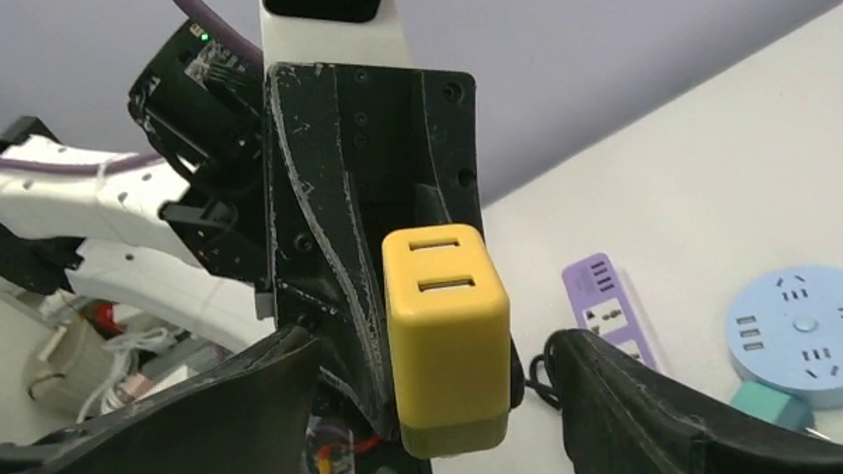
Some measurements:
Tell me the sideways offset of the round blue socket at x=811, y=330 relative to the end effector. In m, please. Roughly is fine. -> 0.26 m right
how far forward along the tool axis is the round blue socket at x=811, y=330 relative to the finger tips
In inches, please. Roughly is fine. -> Approx. 5 in
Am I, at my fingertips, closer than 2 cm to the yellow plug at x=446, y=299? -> No
